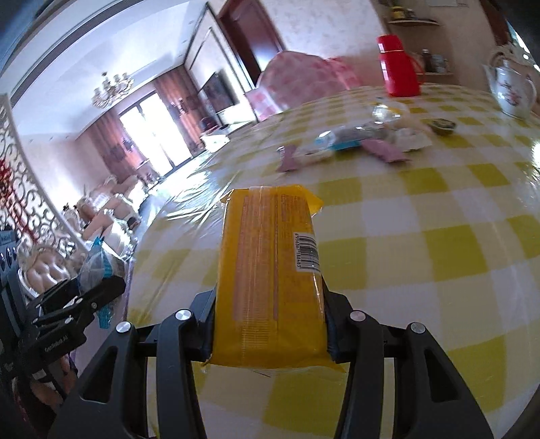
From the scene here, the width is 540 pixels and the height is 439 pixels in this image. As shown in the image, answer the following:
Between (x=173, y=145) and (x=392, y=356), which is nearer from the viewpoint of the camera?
(x=392, y=356)

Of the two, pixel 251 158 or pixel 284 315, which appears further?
pixel 251 158

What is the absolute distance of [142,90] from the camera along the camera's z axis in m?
3.471

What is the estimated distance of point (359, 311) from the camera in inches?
2.96

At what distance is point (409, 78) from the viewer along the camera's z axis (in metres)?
0.445

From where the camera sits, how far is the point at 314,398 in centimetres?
9.4

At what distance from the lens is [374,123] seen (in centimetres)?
30.5

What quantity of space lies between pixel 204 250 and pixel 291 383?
0.197 metres

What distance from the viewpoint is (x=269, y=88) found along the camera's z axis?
111.6cm

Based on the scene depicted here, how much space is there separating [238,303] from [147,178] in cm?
553.4

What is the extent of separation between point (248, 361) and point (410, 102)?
696mm

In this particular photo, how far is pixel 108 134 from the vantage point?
3493 millimetres

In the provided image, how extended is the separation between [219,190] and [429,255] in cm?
36.2

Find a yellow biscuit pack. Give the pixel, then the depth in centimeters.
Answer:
(270,280), 8.7 centimeters

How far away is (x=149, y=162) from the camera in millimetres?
4366

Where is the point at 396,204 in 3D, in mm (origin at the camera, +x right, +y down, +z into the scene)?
(131, -21, 190)

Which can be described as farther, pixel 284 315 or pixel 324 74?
pixel 324 74

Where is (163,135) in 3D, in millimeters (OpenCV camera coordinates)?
(-2693, -2224, 4303)
